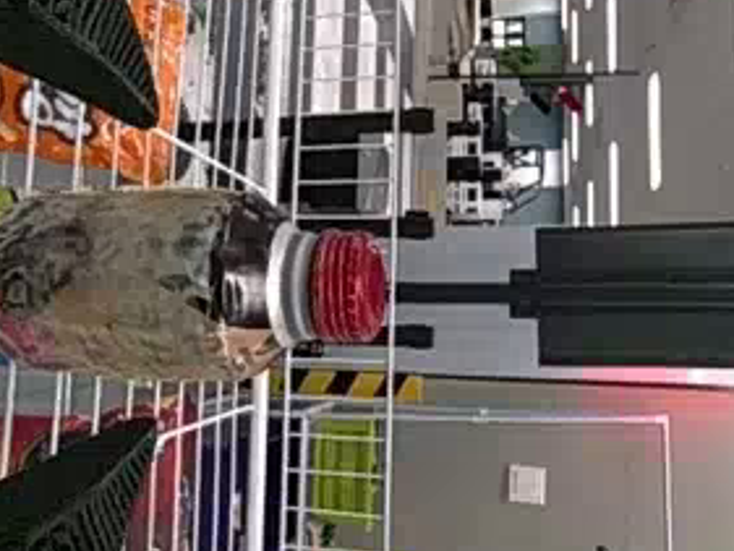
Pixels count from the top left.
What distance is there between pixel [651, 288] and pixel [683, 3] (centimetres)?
Approximately 496.0 centimetres.
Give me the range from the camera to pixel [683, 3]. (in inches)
Approximately 193.3 inches.
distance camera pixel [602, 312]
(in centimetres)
Approximately 124.0 centimetres.
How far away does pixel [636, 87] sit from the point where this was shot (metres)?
Approximately 6.234 metres.
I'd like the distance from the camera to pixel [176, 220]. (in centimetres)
Approximately 17.6 centimetres.
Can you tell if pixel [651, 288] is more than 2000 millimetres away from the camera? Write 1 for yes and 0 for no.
0
